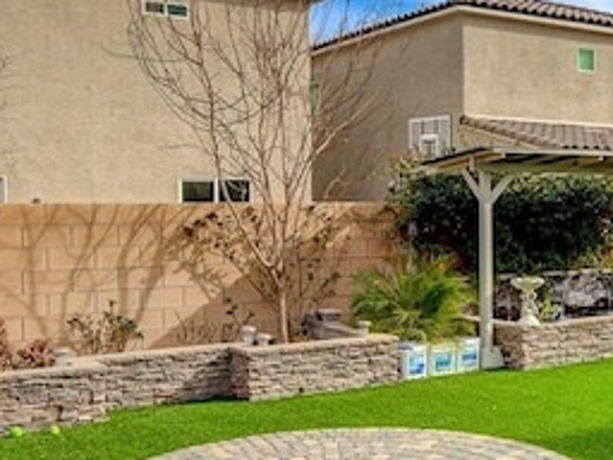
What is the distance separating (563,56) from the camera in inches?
779

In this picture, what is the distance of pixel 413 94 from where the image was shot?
66.0 feet

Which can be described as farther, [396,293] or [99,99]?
[99,99]

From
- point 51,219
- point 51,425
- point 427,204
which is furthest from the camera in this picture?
point 427,204

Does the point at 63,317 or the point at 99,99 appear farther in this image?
the point at 99,99

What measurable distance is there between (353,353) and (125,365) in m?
2.68

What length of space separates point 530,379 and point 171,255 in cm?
513

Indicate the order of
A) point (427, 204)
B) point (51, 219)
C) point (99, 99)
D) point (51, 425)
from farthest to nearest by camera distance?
point (99, 99) > point (427, 204) > point (51, 219) > point (51, 425)

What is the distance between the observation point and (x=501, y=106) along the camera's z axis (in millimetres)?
19040

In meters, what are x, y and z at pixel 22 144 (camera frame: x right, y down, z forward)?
(-4.74, -1.47, 16.09)

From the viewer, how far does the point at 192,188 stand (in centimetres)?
1744

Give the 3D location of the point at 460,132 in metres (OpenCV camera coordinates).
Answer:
(3.29, -2.08, 18.22)

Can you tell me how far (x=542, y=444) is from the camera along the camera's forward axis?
7.87 m

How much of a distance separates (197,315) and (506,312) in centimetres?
486

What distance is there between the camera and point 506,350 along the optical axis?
1211 cm

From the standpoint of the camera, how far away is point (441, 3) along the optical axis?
18.9 metres

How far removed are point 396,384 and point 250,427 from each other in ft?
8.59

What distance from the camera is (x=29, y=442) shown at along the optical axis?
9.06 metres

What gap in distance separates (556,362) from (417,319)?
208 cm

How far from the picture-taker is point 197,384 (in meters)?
10.8

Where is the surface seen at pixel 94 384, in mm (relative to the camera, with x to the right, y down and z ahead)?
(-2198, 1648, 9936)

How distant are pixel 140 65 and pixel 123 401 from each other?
826 centimetres

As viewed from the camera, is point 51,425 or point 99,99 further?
point 99,99
